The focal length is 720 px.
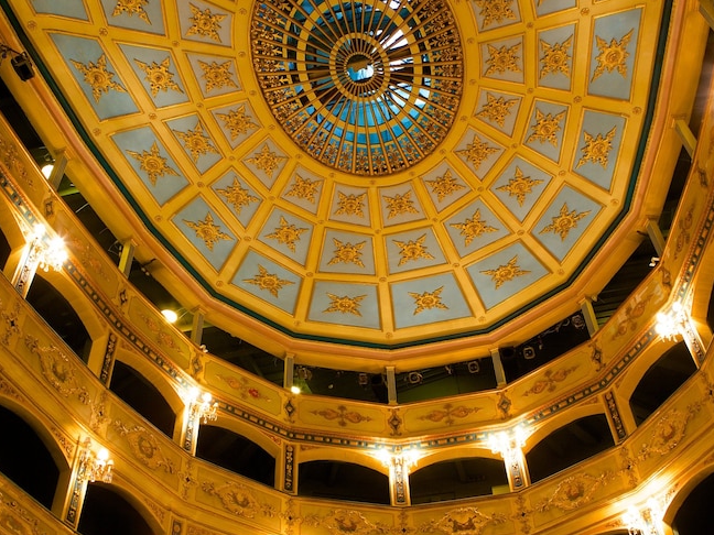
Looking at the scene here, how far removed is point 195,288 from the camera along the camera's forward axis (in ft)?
58.3

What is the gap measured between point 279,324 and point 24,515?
361 inches

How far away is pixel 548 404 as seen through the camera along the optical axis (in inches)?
652

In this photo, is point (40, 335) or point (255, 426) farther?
point (255, 426)

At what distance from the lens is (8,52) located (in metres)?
13.4

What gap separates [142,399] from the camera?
16.1 metres

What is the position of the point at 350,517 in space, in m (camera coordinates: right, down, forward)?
(-0.14, 5.30, 15.41)

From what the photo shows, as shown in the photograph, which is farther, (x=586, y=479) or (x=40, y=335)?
(x=586, y=479)

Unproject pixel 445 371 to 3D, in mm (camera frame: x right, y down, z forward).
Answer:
(2369, 2791, 19566)

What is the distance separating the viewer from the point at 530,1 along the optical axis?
16.0m

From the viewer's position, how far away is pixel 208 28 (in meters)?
16.3

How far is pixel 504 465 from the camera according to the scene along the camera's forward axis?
1828cm

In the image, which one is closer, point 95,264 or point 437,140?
point 95,264

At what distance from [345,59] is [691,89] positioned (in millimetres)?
7596

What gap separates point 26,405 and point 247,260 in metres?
7.85

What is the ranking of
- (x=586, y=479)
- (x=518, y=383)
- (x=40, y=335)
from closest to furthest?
(x=40, y=335) < (x=586, y=479) < (x=518, y=383)

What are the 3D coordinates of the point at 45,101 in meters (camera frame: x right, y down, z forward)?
(-6.64, -3.54, 15.05)

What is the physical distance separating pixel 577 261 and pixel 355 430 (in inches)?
272

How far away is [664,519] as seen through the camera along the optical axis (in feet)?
43.1

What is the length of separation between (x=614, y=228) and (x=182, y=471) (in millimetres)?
11252

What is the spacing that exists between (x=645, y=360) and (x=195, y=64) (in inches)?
465

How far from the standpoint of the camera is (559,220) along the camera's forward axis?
18066mm

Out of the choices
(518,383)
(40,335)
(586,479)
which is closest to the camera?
(40,335)
